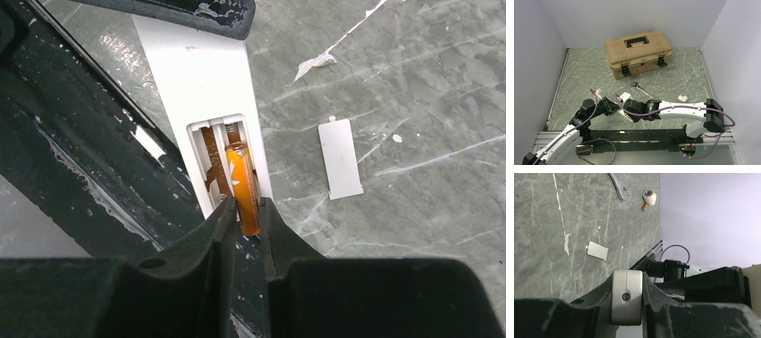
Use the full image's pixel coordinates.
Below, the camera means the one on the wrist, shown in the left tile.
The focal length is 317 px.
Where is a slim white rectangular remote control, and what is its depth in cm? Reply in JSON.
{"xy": [192, 76], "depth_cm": 11.4}
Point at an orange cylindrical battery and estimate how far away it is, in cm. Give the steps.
Location: (242, 179)
Opposite edges: (233, 191), (258, 186)
Apparent size = √((258 − 233)² + (191 − 186)²) = 25 px
Actual size ≈ 1.1 cm
Depth = focal length × actual size ÷ apparent size = 317 × 1.1 ÷ 25 = 13.9 cm
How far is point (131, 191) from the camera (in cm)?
26.1
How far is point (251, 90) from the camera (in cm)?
12.0
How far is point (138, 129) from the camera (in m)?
0.247
